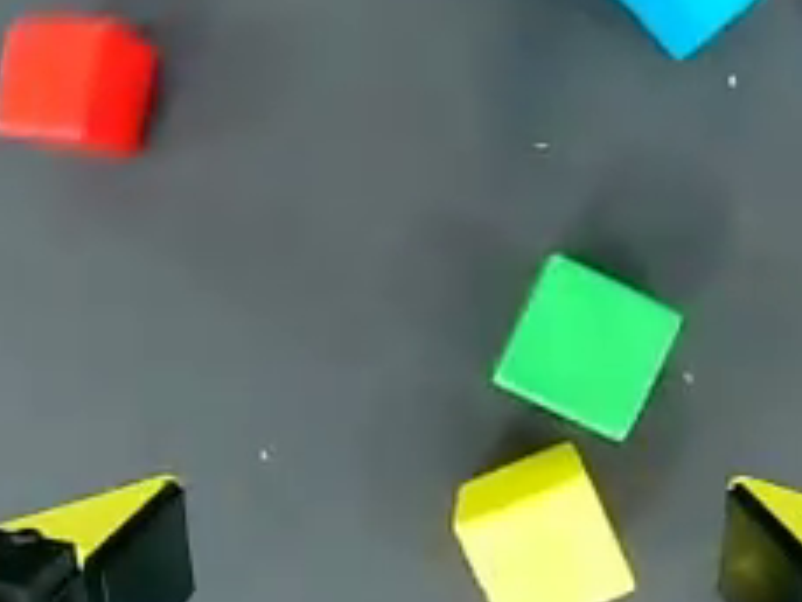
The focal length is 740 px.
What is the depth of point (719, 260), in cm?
17.6
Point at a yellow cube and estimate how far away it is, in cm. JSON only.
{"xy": [534, 526], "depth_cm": 14.3}
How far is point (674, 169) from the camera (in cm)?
17.8
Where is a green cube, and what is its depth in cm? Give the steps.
Pixel: (586, 344)
Edge pixels: (519, 315), (655, 380)
Size in the image = √((655 − 519)² + (380 − 315)²) = 151 px
Real size ≈ 3.1 cm
Distance from the camera = focal length × real size ÷ size in the image = 740 × 3.1 ÷ 151 = 15.2 cm
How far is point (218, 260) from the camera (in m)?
0.180
